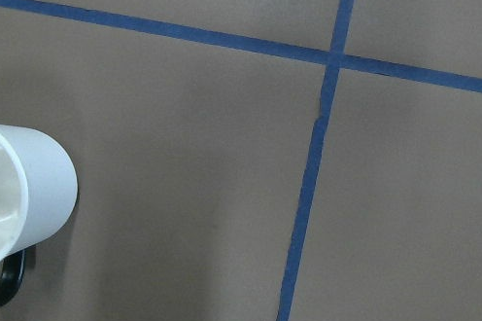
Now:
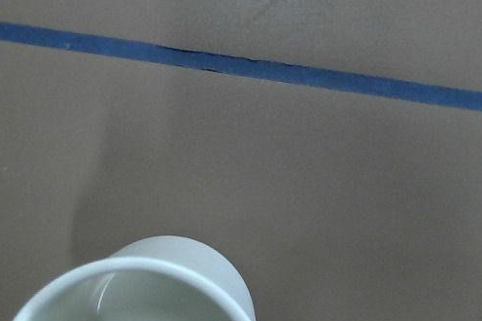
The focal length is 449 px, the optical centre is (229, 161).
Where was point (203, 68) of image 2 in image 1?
[53, 15]
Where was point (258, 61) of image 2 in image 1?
[90, 11]
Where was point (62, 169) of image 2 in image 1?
out of view
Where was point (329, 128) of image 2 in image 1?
[137, 59]
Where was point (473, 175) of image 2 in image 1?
[234, 95]
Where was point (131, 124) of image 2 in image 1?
[4, 52]
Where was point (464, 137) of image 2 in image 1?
[229, 68]
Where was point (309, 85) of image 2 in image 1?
[124, 28]
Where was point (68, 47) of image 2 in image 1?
out of view
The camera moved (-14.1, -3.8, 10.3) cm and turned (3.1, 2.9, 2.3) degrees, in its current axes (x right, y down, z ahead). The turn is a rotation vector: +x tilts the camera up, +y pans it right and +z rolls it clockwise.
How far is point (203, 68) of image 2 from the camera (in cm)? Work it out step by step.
Same point in image 1: (53, 15)
Lens distortion: small
Corrected for the turn = (53, 15) rotated by (-3.1, -2.9, -2.3) degrees = (24, 46)
Shift in x = 24 - 203 = -179 px
Pixels from centre = 24 - 229 = -205 px
Depth = (focal length * move right - pixels from centre * move ahead) / shift = (449 * (-14.1) - (-205) * 10.3) / (-179) = (-6330.9 - (-2111.5)) / (-179) = -4219.4 / (-179) = 23.6 cm
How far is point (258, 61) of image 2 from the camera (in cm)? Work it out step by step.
Same point in image 1: (90, 11)
Lens distortion: small
Corrected for the turn = (90, 11) rotated by (-3.1, -2.9, -2.3) degrees = (62, 41)
Shift in x = 62 - 258 = -196 px
Pixels from centre = 62 - 229 = -167 px
Depth = (focal length * move right - pixels from centre * move ahead) / shift = (449 * (-14.1) - (-167) * 10.3) / (-196) = (-6330.9 - (-1720.1)) / (-196) = -4610.8 / (-196) = 23.5 cm
